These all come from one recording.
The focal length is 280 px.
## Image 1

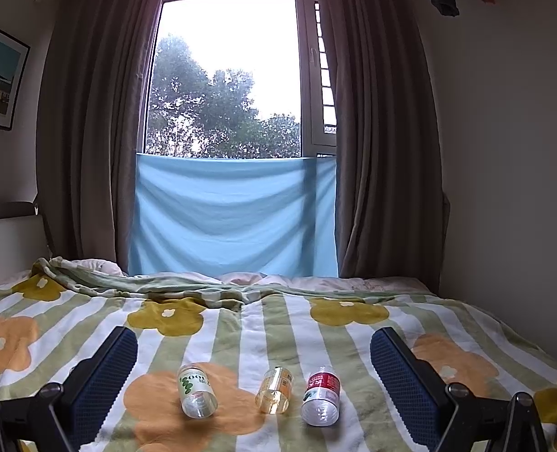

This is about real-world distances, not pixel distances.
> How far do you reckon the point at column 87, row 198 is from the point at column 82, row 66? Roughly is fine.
0.72 m
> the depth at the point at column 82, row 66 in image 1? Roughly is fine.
1.00 m
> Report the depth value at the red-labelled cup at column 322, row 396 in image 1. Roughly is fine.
0.39 m
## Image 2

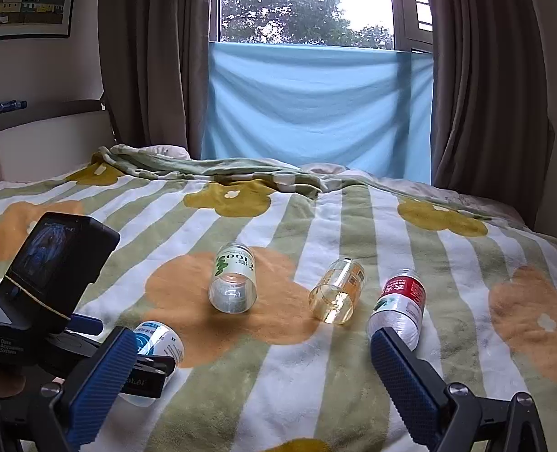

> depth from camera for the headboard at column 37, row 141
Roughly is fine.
0.79 m
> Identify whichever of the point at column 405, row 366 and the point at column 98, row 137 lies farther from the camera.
the point at column 98, row 137
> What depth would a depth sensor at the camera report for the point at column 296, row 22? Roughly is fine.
1.07 m
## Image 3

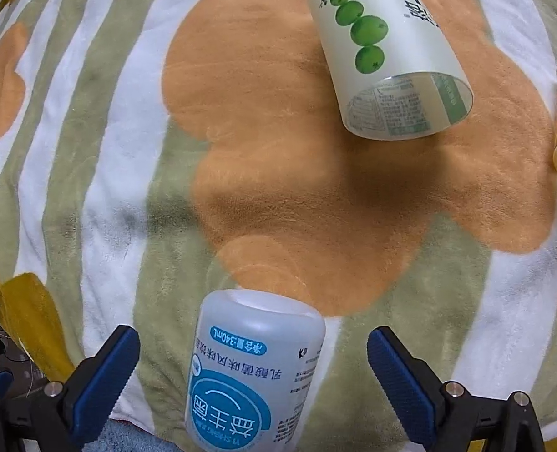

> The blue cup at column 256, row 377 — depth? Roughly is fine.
0.09 m
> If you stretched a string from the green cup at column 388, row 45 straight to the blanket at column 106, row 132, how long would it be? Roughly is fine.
0.20 m
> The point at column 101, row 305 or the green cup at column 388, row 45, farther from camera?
the point at column 101, row 305
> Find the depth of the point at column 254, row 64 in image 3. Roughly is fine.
0.15 m
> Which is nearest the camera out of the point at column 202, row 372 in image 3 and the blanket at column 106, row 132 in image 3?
the point at column 202, row 372 in image 3
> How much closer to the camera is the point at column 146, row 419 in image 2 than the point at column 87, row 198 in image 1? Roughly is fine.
0.89 m
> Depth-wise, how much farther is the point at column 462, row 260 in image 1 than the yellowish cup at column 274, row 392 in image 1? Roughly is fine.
0.69 m
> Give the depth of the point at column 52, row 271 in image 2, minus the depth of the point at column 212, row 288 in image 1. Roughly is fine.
-0.79 m
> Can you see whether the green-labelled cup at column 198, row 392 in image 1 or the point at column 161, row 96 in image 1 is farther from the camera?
the point at column 161, row 96 in image 1
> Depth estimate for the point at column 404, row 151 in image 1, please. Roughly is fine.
1.28 m
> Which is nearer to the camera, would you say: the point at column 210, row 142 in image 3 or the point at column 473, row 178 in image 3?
the point at column 473, row 178 in image 3
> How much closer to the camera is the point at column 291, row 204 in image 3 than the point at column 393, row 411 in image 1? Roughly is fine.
0.26 m
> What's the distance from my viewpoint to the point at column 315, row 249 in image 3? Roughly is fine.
0.14 m
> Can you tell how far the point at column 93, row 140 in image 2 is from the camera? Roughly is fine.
1.07 m
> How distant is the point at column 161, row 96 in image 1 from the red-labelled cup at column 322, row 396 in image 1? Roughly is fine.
1.54 m
